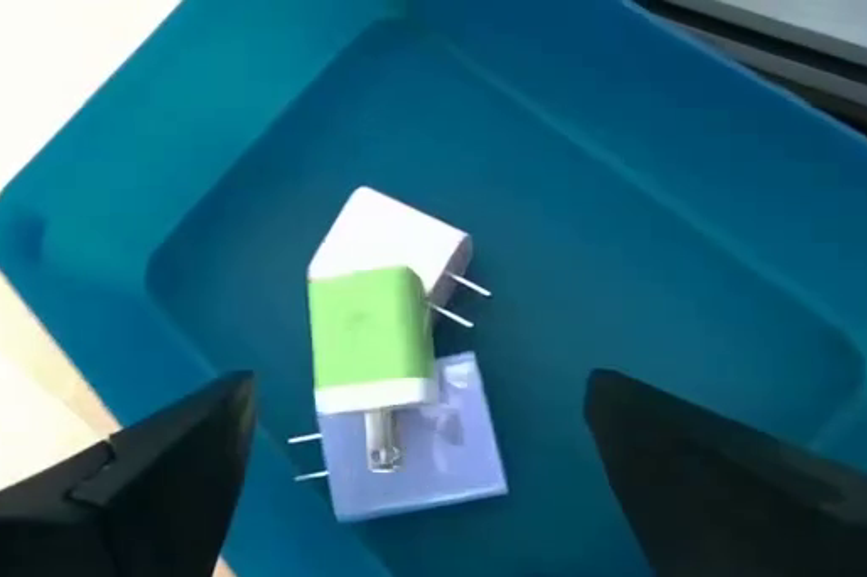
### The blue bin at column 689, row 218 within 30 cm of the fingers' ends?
Yes

